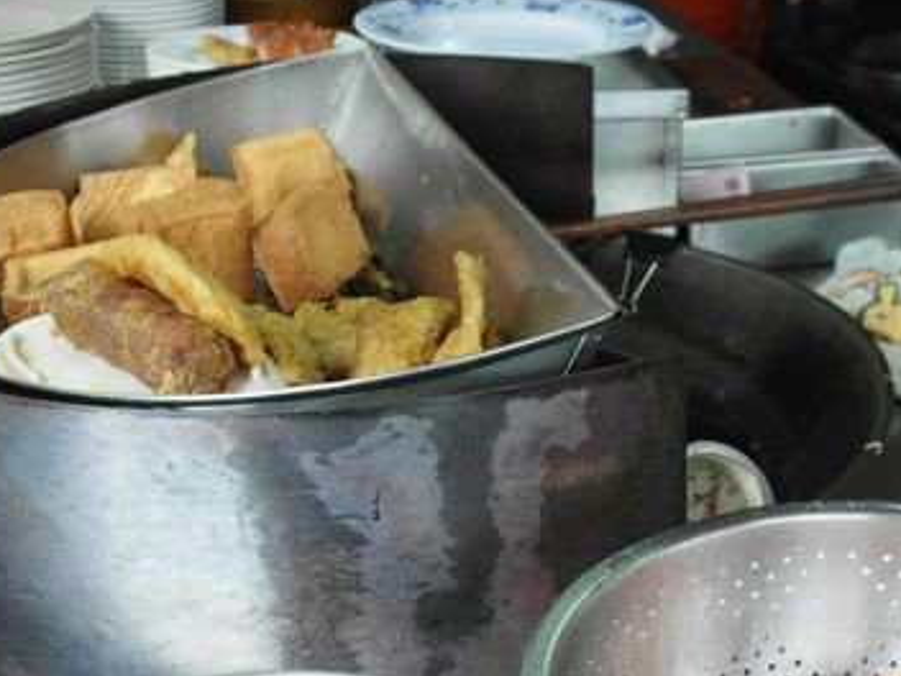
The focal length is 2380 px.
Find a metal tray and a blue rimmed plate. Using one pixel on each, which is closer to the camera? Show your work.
Metal tray: at (392, 206), depth ≈ 148.0 cm
Blue rimmed plate: at (508, 24), depth ≈ 182.1 cm
Depths: 148.0 < 182.1
Closer to the camera: metal tray
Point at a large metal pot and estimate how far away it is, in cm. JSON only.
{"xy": [234, 477], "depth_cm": 109.0}
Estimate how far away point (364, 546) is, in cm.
111.5
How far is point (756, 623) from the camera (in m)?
1.092
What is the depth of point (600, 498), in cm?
113.8
